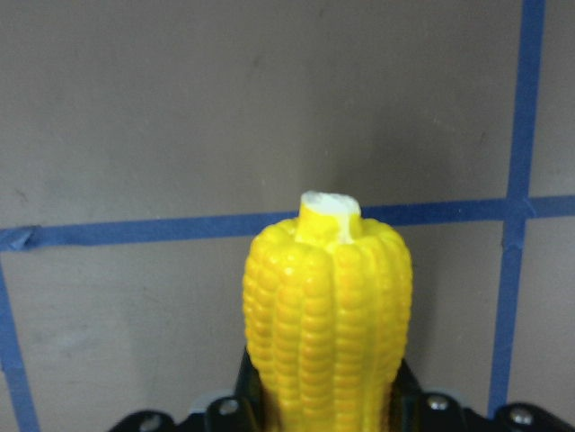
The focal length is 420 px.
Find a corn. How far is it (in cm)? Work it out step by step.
Position in the image: (328, 274)
Edge pixels: (243, 311), (409, 311)
Apparent span = 409 - 243 = 166 px
Actual span ≈ 4.8 cm
Depth = focal length · actual span / apparent span = 420 · 4.8 / 166 = 12.1 cm
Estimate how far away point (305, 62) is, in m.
0.168
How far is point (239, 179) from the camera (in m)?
0.179
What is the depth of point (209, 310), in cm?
19.3
